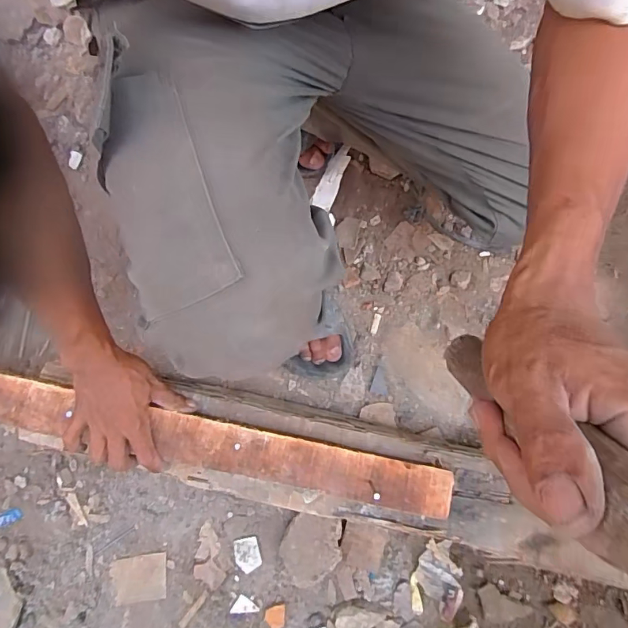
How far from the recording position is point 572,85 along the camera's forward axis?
263 mm

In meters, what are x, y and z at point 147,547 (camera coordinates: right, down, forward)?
(-0.233, 0.323, 0.650)

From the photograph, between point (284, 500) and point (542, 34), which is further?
point (284, 500)

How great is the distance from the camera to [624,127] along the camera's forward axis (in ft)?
0.835

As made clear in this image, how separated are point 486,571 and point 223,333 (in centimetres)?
63.2

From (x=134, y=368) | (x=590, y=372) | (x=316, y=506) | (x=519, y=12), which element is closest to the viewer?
(x=590, y=372)

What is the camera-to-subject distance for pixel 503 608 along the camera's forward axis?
0.648 meters

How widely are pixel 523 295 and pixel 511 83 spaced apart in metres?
0.341

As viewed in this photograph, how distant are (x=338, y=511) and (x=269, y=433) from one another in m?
0.134

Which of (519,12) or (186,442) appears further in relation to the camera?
(519,12)

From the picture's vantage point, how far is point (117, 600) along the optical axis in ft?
2.104

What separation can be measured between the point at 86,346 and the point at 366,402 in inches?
15.66

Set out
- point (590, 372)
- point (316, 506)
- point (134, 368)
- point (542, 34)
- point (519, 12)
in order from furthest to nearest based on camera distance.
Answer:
point (519, 12), point (316, 506), point (134, 368), point (542, 34), point (590, 372)

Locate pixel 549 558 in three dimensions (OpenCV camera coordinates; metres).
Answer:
(0.288, 0.297, 0.571)

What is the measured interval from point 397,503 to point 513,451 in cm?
38.0

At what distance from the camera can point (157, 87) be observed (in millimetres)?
260

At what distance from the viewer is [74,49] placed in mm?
757

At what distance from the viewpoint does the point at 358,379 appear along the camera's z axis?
0.694 m

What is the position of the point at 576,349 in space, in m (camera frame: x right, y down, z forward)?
(0.111, 0.014, 0.190)

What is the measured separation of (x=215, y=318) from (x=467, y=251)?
0.596 metres

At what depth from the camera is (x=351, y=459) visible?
0.552m

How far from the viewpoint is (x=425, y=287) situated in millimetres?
716

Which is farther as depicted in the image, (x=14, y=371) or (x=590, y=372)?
(x=14, y=371)
